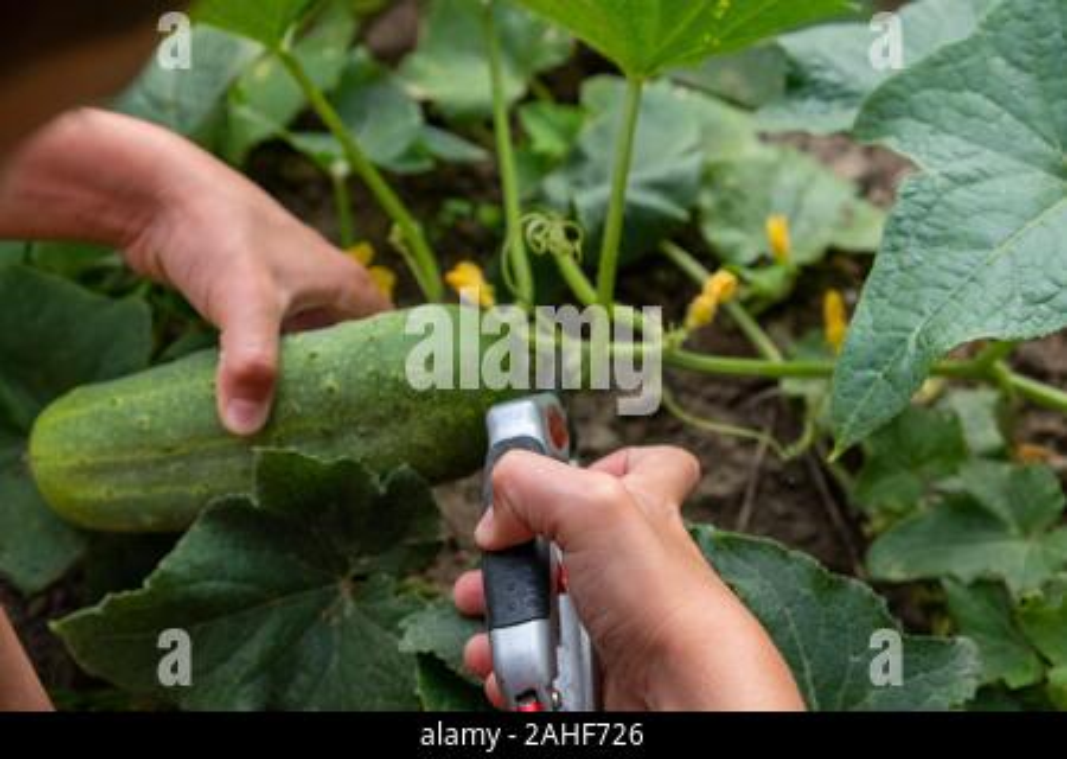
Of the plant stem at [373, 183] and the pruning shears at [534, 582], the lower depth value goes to the pruning shears.
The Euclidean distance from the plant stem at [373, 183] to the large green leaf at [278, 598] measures 0.2 m.
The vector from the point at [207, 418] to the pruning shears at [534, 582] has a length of 0.2 m.
